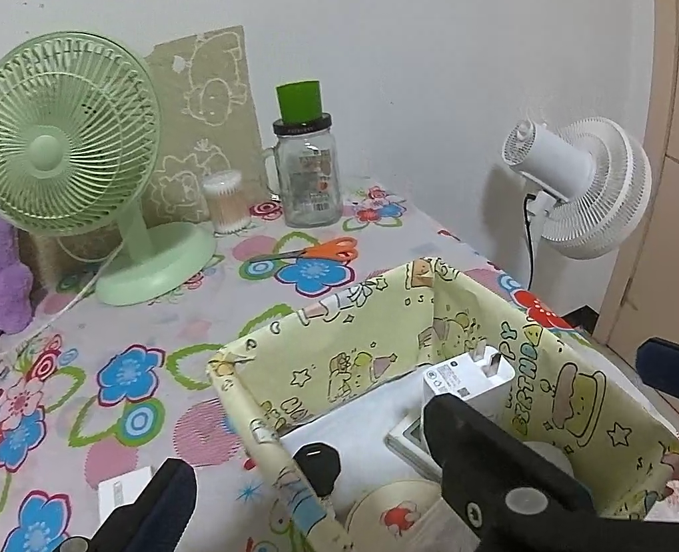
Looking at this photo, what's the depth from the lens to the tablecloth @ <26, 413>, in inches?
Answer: 12.1 in
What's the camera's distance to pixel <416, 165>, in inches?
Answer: 28.4 in
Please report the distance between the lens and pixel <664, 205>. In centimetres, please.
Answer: 88.0 cm
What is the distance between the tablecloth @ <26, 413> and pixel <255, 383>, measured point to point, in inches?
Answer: 11.5 in
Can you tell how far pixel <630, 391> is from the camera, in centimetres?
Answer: 26.4 cm
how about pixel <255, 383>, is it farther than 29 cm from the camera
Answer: No
